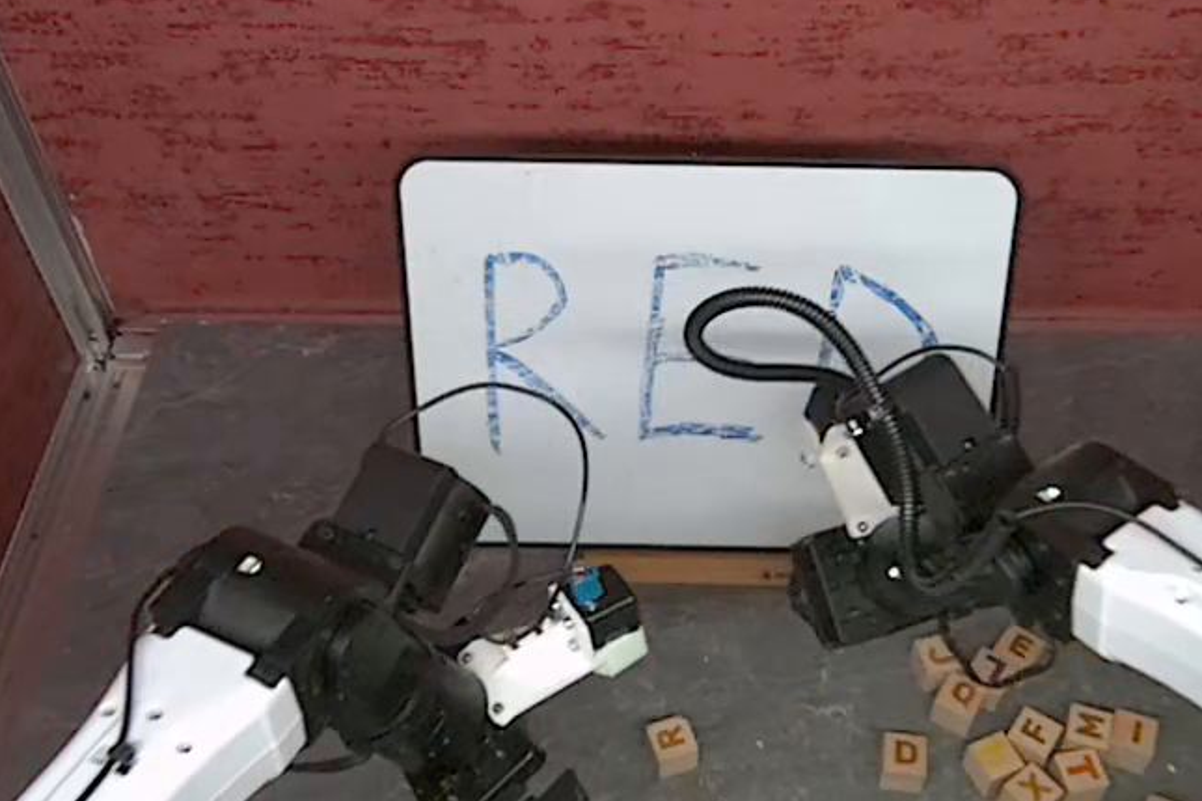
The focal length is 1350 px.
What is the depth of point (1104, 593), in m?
0.570
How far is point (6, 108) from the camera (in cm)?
106.4
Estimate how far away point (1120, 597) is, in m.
0.564
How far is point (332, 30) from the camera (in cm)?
103.0
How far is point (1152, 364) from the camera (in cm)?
121.4
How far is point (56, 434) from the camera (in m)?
1.216
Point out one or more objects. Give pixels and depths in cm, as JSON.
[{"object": "wooden block letter X", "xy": [1027, 798], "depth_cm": 91.5}]
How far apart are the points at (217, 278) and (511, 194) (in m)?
0.461
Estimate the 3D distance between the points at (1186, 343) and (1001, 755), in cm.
49.3
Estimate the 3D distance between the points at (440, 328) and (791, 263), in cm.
24.6
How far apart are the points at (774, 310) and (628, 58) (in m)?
0.480
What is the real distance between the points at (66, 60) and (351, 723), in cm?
70.1
